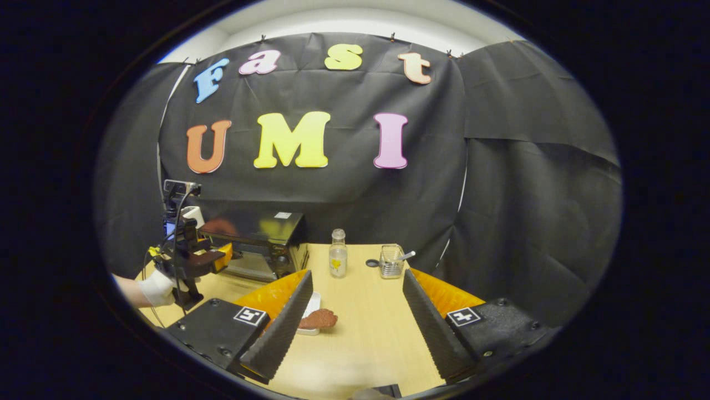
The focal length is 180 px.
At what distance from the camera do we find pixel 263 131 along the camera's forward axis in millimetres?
697

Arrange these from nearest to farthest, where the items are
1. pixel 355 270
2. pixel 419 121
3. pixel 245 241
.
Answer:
1. pixel 245 241
2. pixel 355 270
3. pixel 419 121

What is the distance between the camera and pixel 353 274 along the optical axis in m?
0.559

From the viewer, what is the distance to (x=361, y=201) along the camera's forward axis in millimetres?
836

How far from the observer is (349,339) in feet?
1.000

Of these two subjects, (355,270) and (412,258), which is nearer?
(355,270)

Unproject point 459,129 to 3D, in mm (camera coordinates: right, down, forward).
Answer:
(540, -447, 725)

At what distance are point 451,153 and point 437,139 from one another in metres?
0.111

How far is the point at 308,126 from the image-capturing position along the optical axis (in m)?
0.723

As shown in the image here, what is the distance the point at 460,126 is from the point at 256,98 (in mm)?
1054

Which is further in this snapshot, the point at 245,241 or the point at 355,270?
the point at 355,270

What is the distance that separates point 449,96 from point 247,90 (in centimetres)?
106.9

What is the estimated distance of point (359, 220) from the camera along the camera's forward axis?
862 mm

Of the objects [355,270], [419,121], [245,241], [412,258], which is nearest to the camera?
[245,241]

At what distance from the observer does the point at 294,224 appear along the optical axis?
20.22 inches

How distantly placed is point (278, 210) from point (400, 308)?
2.316ft

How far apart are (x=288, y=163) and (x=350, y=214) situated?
1.320ft

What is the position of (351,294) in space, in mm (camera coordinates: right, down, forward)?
(-9, 300, 465)

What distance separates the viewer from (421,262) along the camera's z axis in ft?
3.162

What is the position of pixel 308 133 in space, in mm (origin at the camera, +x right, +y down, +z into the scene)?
(-211, -374, 731)

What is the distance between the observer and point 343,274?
53.3 cm

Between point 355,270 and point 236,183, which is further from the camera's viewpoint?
point 236,183

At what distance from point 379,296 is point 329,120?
81.6 cm
